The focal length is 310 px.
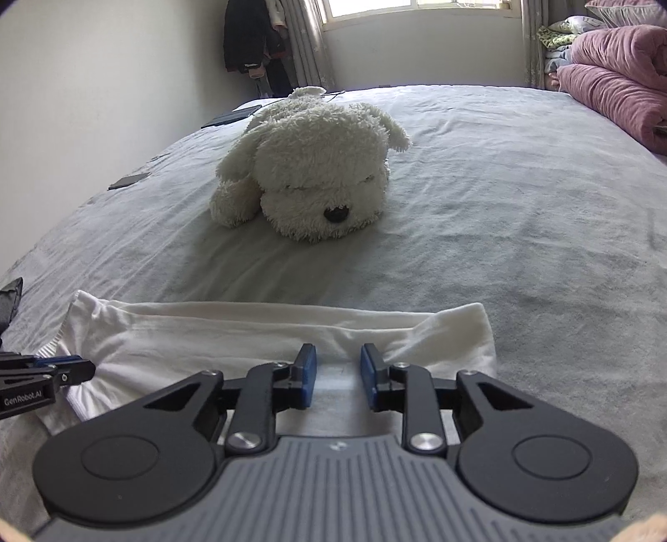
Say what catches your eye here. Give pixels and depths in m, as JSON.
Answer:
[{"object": "white plush dog", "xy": [313, 167], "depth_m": 0.236}]

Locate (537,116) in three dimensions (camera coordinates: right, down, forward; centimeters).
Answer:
(45.0, -35.6, 51.4)

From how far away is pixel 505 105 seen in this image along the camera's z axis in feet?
1.999

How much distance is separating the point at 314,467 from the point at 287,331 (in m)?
0.139

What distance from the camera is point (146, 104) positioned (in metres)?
1.381

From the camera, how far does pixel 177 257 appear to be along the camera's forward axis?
0.989ft

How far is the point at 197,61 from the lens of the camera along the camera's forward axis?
62.94 inches

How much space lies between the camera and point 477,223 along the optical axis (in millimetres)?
247

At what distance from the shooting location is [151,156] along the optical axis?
1.519m

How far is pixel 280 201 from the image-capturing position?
265 millimetres

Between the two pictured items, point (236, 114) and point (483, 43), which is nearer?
point (236, 114)

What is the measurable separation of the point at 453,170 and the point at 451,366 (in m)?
0.275

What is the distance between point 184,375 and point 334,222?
169 mm

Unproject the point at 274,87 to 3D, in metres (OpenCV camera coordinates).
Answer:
(-0.472, -1.484, 2.081)

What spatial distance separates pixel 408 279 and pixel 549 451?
17.1 cm

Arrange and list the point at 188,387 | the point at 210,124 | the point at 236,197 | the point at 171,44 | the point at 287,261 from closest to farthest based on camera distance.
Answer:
the point at 188,387, the point at 287,261, the point at 236,197, the point at 210,124, the point at 171,44

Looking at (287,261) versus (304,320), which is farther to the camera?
(287,261)

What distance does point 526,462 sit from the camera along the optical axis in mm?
44
